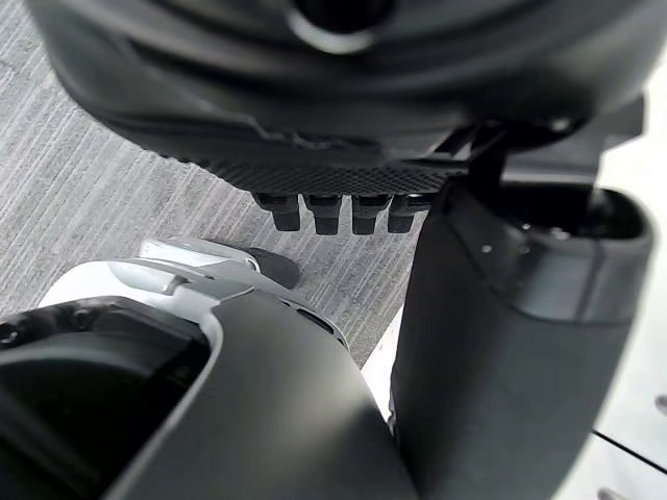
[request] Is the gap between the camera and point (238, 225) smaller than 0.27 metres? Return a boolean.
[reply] false
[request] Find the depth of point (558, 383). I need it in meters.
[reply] 0.046 metres
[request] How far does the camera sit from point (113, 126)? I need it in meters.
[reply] 0.054 metres
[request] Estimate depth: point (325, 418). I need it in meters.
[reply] 0.067 metres
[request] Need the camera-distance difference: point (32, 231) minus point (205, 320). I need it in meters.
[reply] 0.425 metres
